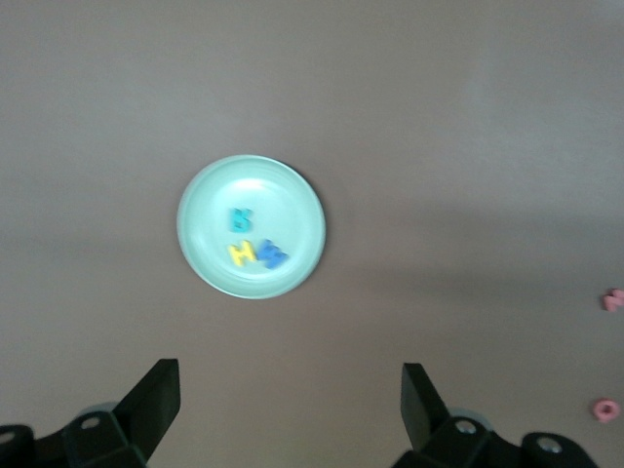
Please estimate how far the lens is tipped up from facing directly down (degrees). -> 10 deg
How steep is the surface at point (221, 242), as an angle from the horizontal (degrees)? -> 1 deg
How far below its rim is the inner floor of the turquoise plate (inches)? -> 0.8 inches
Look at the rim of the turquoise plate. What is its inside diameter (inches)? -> 7.5 inches
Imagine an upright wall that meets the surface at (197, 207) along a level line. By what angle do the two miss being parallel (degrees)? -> 62 deg
